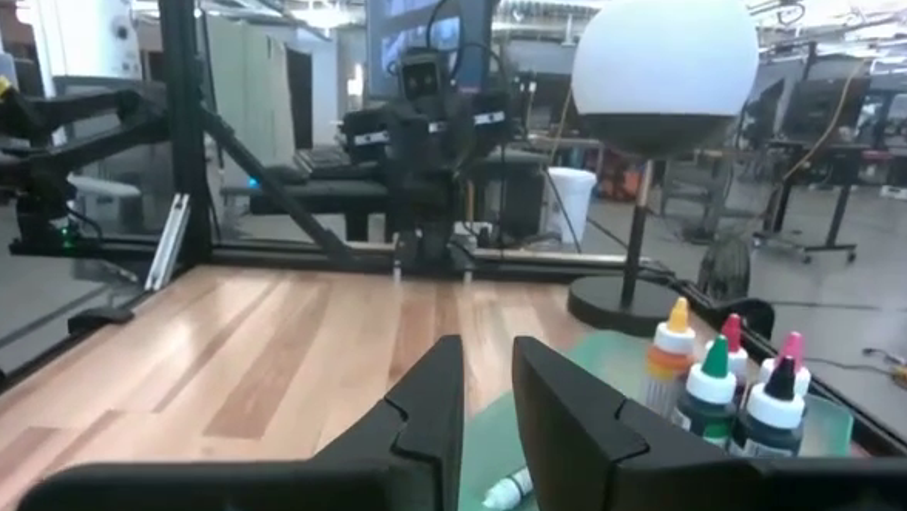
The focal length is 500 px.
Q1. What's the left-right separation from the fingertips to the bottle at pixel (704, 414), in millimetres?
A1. Right 157 mm.

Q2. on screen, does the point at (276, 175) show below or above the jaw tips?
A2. Above.

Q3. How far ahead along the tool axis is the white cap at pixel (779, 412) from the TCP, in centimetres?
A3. 14.7 cm.

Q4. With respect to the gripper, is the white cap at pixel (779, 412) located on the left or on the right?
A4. Right.

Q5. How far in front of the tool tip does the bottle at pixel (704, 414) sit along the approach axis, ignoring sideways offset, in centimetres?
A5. 16.7 cm.

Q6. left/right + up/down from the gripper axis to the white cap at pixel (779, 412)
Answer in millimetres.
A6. Right 189 mm; down 125 mm.

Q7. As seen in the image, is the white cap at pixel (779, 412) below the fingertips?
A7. Yes.

